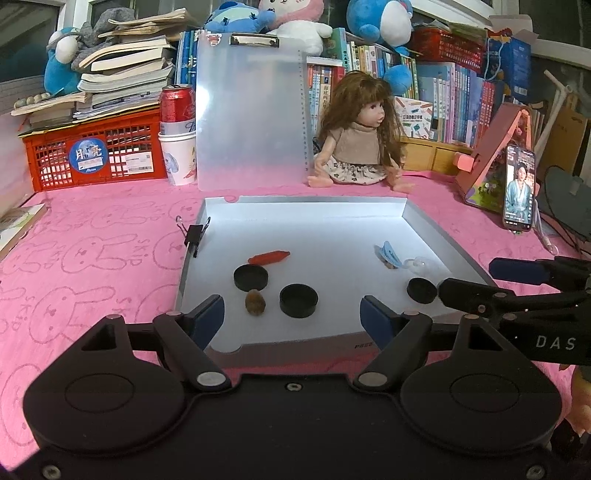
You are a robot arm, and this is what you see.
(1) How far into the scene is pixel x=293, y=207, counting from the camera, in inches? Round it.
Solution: 15 inches
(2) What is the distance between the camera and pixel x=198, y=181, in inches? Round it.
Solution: 18 inches
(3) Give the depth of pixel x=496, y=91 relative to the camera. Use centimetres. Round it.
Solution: 58 centimetres
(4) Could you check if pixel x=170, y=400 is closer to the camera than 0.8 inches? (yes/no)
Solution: no
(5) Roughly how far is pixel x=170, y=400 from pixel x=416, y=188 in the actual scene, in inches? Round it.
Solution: 24 inches
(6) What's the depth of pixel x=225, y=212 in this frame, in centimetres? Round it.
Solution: 36 centimetres
